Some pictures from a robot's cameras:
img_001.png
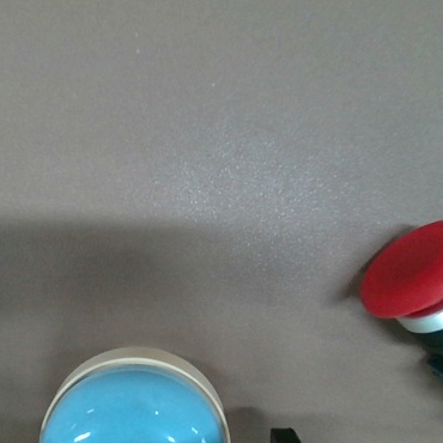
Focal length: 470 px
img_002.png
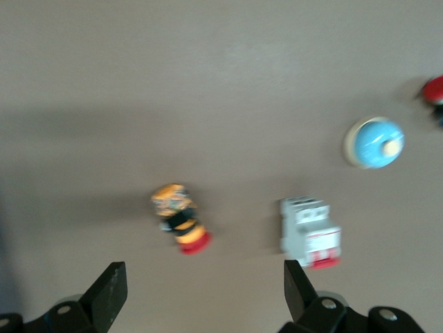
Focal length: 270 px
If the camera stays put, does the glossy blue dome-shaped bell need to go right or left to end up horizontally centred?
Left
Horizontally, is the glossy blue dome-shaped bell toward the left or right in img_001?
Left
